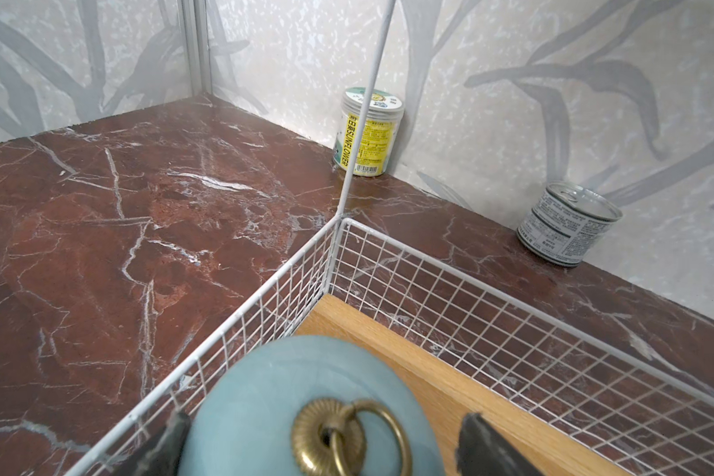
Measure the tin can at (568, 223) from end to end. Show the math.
True size: about 9.0 cm
Endpoints: (544, 258), (591, 191)
Size in the image = sqrt((591 - 544)^2 + (258 - 191)^2) = 82 px
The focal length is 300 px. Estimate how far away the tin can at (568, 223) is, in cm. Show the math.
Depth = focal length * true size / size in the image = 300 * 9.0 / 82 = 32.9 cm
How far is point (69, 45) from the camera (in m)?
0.402
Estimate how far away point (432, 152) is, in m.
0.428
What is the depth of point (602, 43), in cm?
29.9
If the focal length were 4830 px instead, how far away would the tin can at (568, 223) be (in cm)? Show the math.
Depth = focal length * true size / size in the image = 4830 * 9.0 / 82 = 530.1 cm
